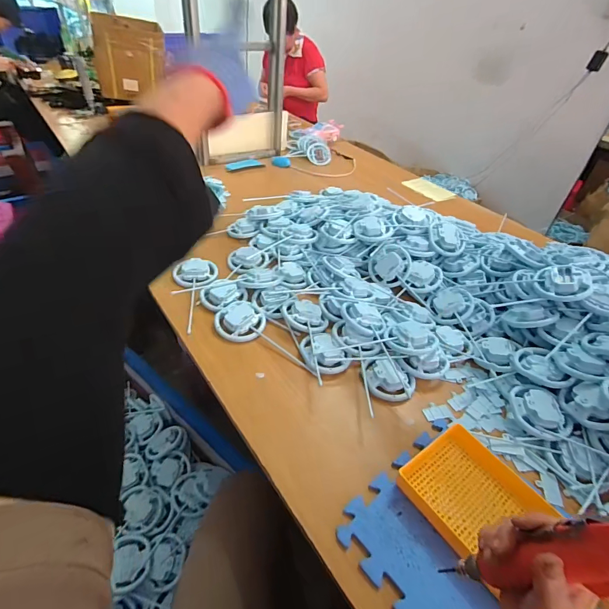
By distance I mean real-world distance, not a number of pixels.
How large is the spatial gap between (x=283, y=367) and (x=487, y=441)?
1.294ft

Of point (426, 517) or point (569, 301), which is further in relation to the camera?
point (569, 301)

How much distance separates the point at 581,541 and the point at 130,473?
973 mm

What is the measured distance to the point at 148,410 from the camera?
44.15 inches

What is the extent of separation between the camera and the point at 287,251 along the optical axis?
3.273 feet

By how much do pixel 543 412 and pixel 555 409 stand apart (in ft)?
0.087

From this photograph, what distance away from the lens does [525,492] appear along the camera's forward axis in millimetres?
560

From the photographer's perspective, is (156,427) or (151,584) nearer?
(151,584)

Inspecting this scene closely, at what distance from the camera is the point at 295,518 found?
1.734ft

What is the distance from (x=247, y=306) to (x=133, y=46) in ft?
7.051

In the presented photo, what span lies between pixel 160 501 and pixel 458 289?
0.916 metres

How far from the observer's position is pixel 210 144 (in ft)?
4.977

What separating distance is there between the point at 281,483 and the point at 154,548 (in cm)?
51.8

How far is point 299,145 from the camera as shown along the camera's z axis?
175.9 centimetres

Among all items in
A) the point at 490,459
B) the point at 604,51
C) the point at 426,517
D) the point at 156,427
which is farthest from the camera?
the point at 604,51

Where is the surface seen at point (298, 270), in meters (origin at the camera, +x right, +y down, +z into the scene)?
(-0.016, -0.089, 0.965)

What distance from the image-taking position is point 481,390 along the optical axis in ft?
2.435

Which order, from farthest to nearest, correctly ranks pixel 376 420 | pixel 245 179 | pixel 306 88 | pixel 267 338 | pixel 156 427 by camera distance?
pixel 306 88
pixel 245 179
pixel 156 427
pixel 267 338
pixel 376 420

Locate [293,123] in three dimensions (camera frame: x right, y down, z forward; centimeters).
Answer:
(-6.9, -109.6, 223.2)

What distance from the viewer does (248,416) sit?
2.110 ft

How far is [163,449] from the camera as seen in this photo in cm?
99.9

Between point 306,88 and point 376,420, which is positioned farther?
point 306,88

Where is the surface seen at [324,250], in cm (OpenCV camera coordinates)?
(5.3, -14.7, 100.4)
